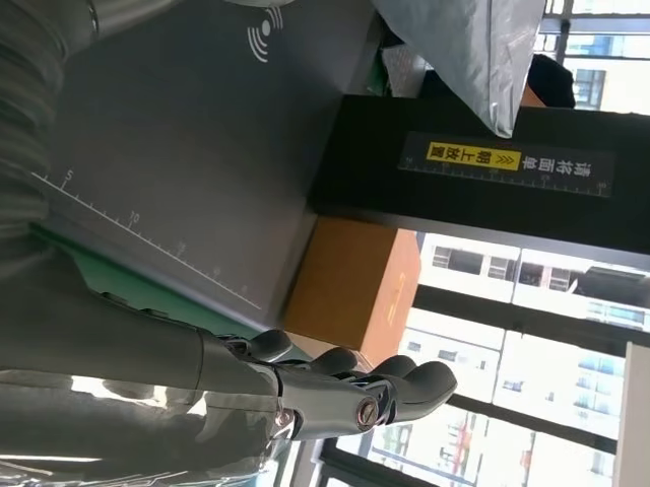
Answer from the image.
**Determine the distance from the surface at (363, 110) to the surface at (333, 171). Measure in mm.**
83 millimetres

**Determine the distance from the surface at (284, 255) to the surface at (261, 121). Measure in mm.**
140 millimetres

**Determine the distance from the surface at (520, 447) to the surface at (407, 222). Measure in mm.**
2735 millimetres

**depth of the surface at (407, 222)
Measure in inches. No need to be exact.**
18 inches

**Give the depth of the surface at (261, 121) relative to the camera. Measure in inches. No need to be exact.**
15 inches

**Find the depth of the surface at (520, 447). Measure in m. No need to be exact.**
2.60 metres

